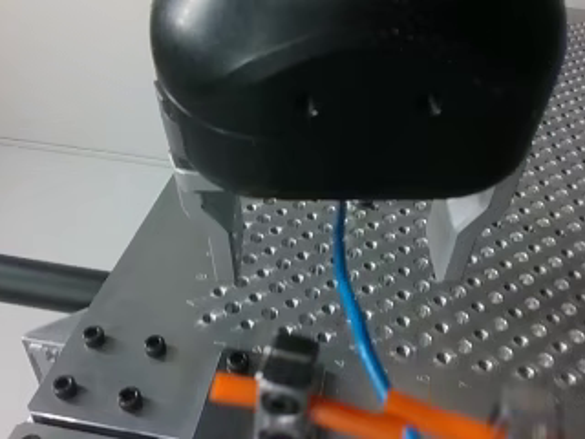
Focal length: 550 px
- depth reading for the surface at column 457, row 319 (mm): 301
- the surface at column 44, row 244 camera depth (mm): 1340
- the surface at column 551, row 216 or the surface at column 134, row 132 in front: surface at column 551, row 216
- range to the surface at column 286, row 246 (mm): 342
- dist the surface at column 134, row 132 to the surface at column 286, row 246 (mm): 1318
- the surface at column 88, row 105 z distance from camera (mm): 1530
